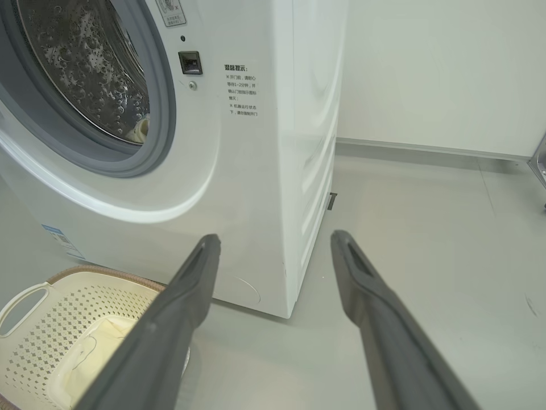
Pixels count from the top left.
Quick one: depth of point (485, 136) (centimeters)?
83.5
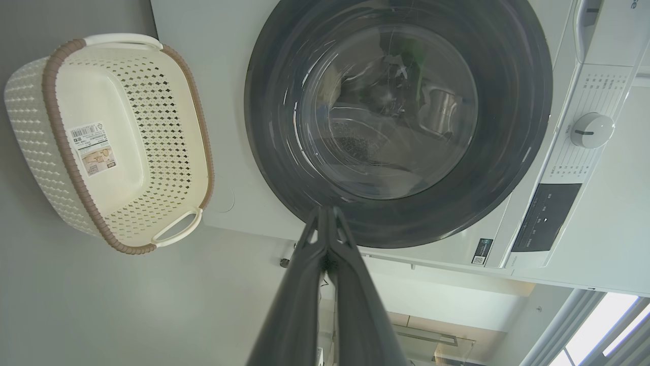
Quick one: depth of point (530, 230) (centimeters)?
39.8
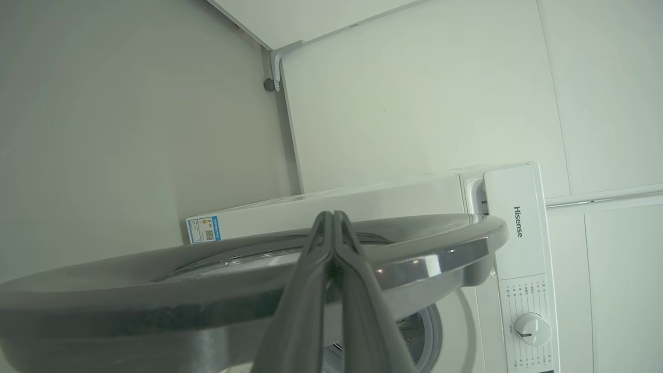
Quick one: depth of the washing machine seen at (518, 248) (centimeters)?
43.8
